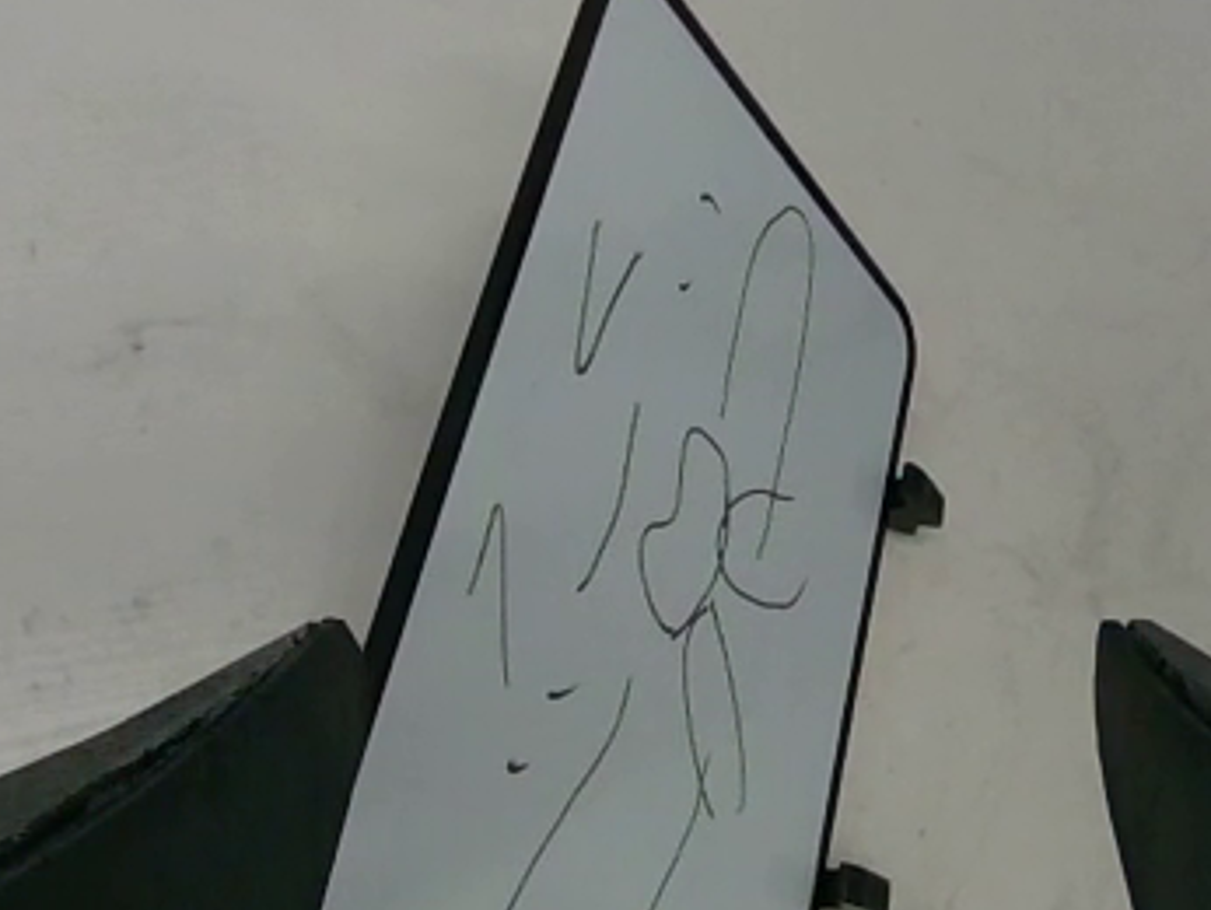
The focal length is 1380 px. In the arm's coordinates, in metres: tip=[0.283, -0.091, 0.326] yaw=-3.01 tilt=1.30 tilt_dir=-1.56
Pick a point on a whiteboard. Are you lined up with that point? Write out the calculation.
Whiteboard: pixel (624, 610)
Where the gripper would land if lowered vertically: (439, 852)
Error right in the picture: about 0.046 m
Error up in the picture: about 0.069 m
Picture right, in the arm's axes = (cos(yaw), sin(yaw)) = (cos(-3.01), sin(-3.01)) = (-0.991, -0.131)
Picture up, in the arm's axes = (-sin(yaw), cos(yaw)) = (0.131, -0.991)
Move = error right * picture right + error up * picture up = 0.046 * (-0.991, -0.131) + 0.069 * (0.131, -0.991) = (-0.037, -0.074) m
Target = tip + move = (0.283, -0.091) + (-0.037, -0.074) = (0.246, -0.165) m
Length of the move = sqrt((-0.037)^2 + (-0.074)^2) = 0.083 m
Lined up (within 0.02 m)? 0.083 >= 0.02, so no
